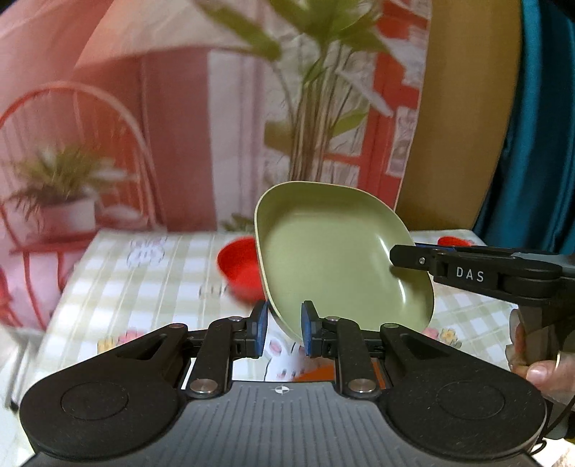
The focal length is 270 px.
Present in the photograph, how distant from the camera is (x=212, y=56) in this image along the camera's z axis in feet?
1.106

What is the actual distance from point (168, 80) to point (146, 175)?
17.8 centimetres

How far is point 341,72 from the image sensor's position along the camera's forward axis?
1.232 ft

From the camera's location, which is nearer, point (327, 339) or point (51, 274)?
point (327, 339)

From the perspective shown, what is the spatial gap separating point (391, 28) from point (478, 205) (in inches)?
19.04

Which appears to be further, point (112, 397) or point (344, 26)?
point (344, 26)

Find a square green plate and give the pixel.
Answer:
[338,252]

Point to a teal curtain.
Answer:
[539,144]

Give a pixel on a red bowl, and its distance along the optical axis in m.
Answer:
(239, 268), 0.389 m

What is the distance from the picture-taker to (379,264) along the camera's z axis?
22.0cm

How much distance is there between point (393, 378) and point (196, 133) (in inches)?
17.51

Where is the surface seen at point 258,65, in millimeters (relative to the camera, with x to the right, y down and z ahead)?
(-34, -279, 357)

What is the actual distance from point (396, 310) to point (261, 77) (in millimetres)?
381

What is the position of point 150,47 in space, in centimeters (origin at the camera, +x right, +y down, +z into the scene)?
(-20.7, -30.9, 30.4)

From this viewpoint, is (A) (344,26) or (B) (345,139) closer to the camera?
(A) (344,26)

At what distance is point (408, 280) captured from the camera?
0.680 ft

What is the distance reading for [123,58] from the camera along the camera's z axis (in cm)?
30.1

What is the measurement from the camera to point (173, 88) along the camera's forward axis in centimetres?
35.6

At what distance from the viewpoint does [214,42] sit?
324mm

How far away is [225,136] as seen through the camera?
0.422 m
